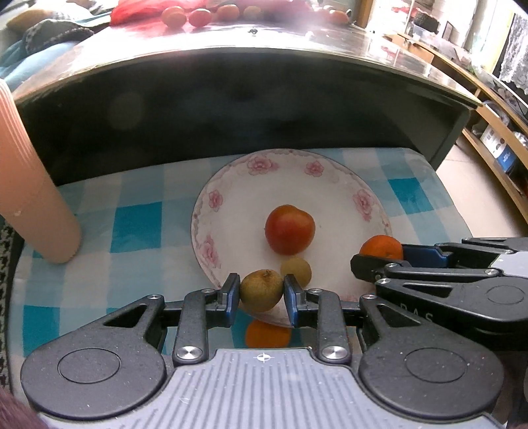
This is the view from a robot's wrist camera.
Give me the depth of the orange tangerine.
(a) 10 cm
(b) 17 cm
b
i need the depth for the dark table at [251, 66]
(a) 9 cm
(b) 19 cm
b
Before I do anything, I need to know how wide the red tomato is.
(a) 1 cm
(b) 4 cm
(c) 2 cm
b
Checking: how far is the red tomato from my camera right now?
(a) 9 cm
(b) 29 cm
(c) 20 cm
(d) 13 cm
c
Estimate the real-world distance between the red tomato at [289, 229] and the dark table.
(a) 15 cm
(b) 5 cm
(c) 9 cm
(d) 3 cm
a
